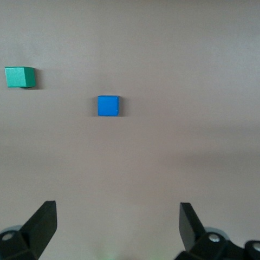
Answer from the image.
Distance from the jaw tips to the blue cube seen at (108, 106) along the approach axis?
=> 38.3 centimetres
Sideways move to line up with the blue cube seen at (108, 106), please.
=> 5.2 centimetres to the left
